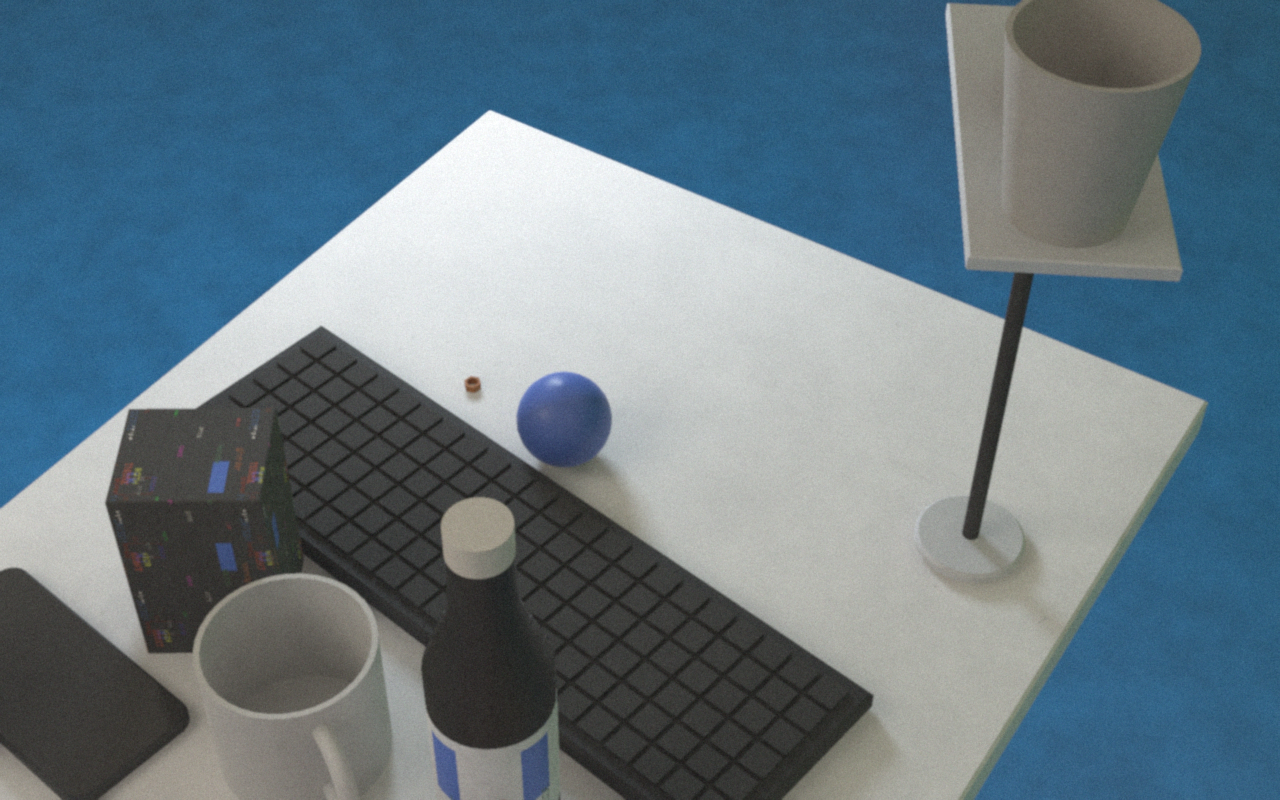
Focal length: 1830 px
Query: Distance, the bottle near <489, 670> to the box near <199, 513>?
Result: That's roughly 8.2 inches.
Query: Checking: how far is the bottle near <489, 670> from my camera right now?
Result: Around 30.9 inches.
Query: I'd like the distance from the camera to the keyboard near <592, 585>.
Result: 39.7 inches from the camera.
